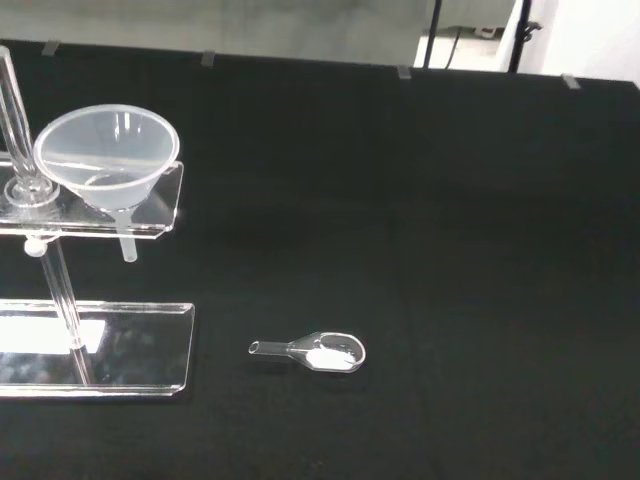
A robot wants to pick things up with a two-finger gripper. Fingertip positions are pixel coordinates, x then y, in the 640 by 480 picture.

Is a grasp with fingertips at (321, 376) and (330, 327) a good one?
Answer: Yes

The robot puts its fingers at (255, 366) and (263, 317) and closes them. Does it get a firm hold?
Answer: No

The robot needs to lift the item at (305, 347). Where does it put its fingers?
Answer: [[302, 328], [332, 379]]

